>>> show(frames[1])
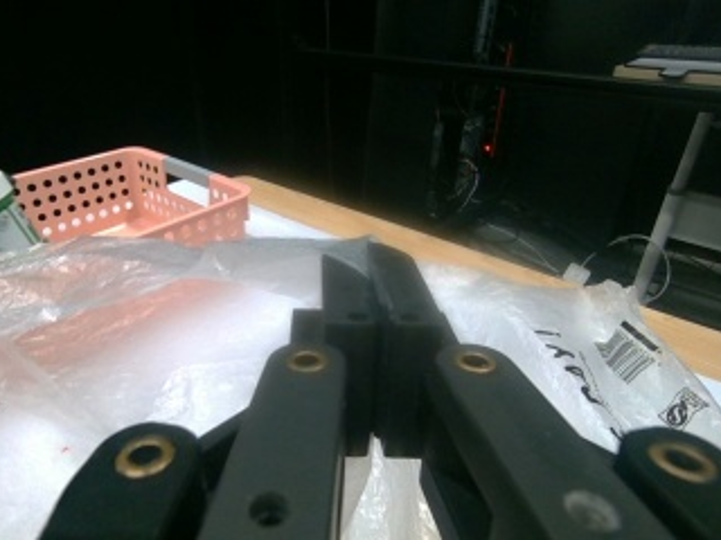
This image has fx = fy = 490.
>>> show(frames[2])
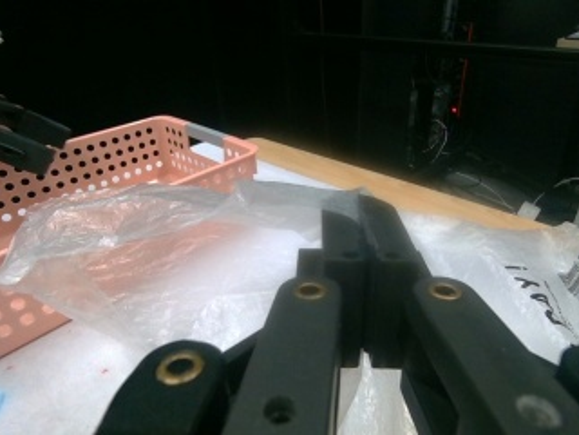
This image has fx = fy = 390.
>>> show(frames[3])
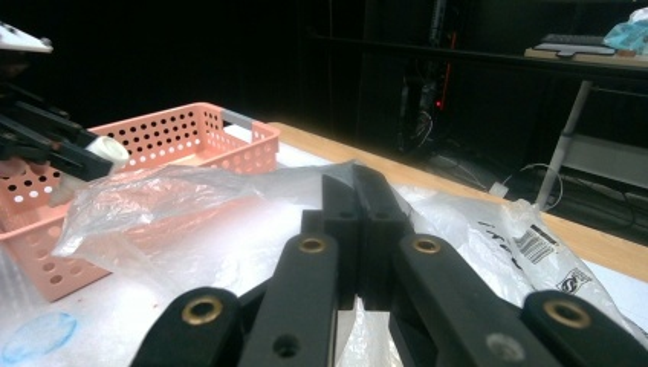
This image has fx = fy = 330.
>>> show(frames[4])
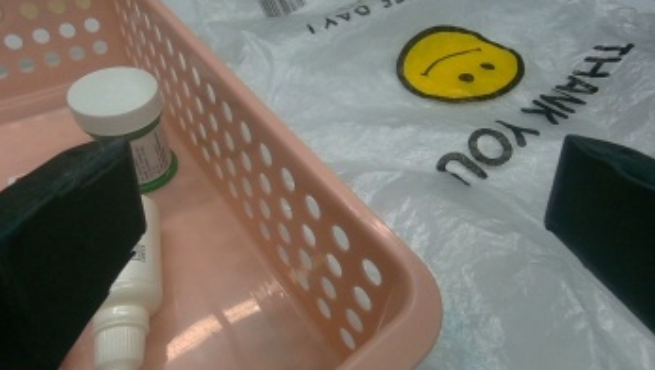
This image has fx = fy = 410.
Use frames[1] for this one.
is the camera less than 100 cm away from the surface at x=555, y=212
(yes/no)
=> no
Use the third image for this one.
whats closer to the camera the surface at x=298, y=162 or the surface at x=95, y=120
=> I'd say the surface at x=298, y=162.
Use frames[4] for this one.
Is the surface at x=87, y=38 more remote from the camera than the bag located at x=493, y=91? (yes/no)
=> no
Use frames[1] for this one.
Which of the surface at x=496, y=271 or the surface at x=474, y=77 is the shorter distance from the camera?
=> The surface at x=496, y=271.
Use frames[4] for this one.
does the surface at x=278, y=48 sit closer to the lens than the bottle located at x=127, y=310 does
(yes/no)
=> no
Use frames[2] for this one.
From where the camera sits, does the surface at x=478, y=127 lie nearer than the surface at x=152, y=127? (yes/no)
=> no
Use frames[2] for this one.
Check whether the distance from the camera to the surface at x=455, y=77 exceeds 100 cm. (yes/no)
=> yes
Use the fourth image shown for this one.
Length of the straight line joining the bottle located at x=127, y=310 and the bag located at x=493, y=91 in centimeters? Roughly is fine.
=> It's about 28 cm.
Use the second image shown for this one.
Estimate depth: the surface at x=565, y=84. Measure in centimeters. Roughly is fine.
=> I'd say 139 cm.
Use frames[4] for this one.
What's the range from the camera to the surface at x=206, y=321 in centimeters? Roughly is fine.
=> 18 cm or so.
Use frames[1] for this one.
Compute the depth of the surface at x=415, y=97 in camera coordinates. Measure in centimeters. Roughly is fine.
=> Depth: 170 cm.
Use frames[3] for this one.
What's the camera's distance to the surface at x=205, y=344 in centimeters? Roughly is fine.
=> Depth: 5 cm.
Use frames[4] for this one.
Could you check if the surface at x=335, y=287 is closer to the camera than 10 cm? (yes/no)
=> no
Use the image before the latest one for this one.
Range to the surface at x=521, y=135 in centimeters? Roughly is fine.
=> The surface at x=521, y=135 sits about 160 cm away.
